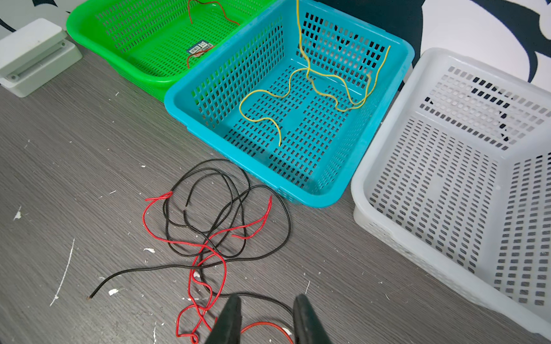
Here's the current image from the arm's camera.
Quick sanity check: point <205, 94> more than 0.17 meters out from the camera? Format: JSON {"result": true}
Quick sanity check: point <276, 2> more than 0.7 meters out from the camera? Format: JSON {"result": false}
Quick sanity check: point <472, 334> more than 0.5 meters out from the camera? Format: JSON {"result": false}
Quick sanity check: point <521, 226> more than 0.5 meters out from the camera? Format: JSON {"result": false}
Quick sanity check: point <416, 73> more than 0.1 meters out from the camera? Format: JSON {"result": true}
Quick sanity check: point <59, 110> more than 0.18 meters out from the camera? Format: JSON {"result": true}
